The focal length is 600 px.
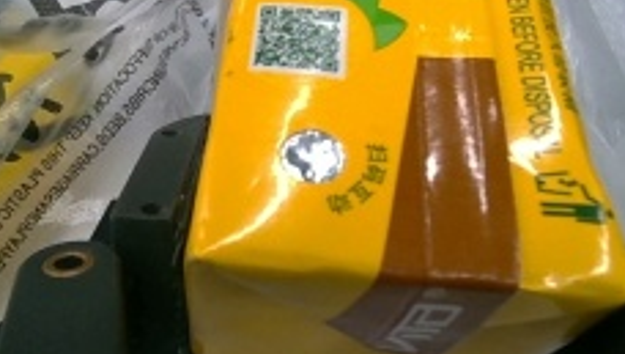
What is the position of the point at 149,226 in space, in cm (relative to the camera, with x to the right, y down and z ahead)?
(-2.1, 0.6, 7.5)

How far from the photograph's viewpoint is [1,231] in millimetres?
142

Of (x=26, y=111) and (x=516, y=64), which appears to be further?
(x=26, y=111)

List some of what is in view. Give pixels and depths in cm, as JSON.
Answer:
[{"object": "yellow drink carton", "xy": [376, 157], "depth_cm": 6.8}]

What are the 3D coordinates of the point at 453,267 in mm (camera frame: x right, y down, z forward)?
(14, 9, 63)

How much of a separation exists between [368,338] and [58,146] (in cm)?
10.6

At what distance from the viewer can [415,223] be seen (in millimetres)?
65

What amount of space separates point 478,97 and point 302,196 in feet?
0.09

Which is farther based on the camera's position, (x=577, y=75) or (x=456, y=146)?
(x=577, y=75)

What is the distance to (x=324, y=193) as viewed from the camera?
65mm

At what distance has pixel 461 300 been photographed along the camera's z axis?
0.07 metres

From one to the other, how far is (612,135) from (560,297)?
160mm

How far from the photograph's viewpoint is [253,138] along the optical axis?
67mm

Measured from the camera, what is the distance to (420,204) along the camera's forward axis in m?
0.07

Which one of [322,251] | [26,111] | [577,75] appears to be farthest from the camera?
[577,75]

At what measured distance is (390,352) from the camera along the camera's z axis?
0.08m

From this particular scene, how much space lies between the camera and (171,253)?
0.08 metres

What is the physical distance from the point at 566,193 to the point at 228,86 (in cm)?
4.1
